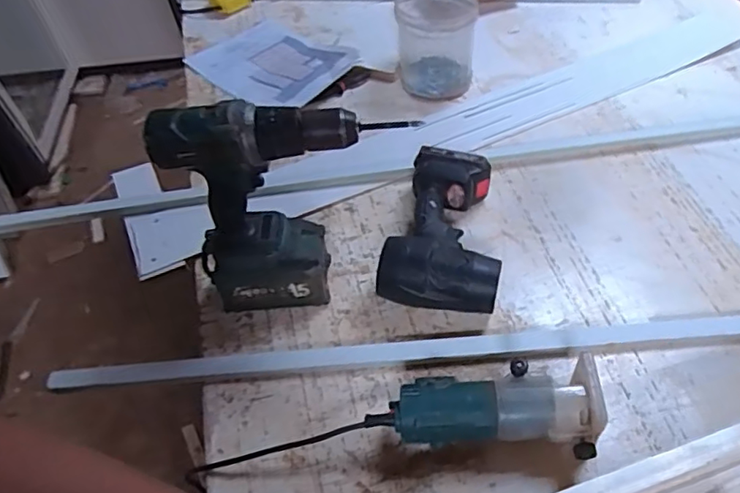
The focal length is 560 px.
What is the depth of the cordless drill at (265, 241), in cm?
66.7
